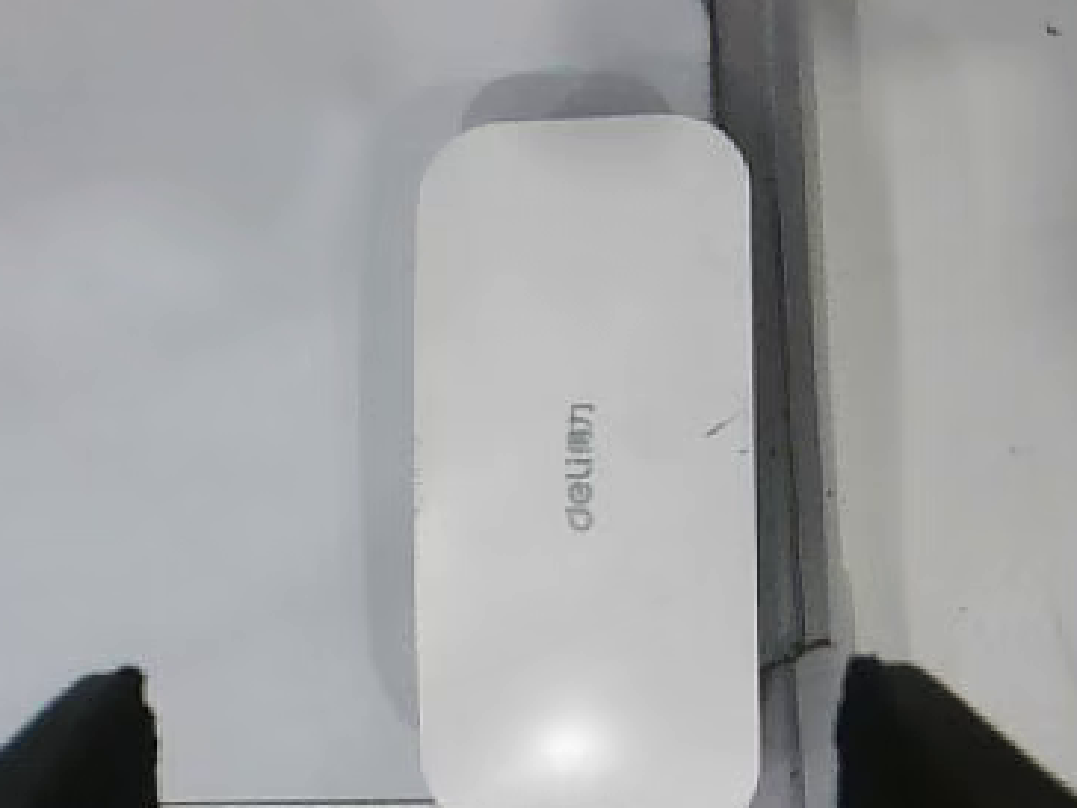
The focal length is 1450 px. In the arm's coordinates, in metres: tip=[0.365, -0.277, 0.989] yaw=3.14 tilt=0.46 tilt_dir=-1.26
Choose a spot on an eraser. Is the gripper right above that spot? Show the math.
Eraser: pixel (584, 560)
Going straight down, the gripper lands at: (595, 602)
Gap right in the image ≈ -0.002 m
Gap up in the image ≈ 0.008 m
Image right, in the arm's axes = (cos(yaw), sin(yaw)) = (cos(3.14), sin(3.14)) = (-1.000, 0.002)
Image up, in the arm's axes = (-sin(yaw), cos(yaw)) = (-0.002, -1.000)
Move = gap right × image right + gap up × image up = -0.002 × (-1.000, 0.002) + 0.008 × (-0.002, -1.000) = (0.002, -0.008) m
New position = tip + move = (0.365, -0.277) + (0.002, -0.008) = (0.367, -0.285) m
Length of the move = √(0.002² + (-0.008)²) = 0.008 m
Lined up (within 0.02 m)? 0.008 < 0.02, so yes
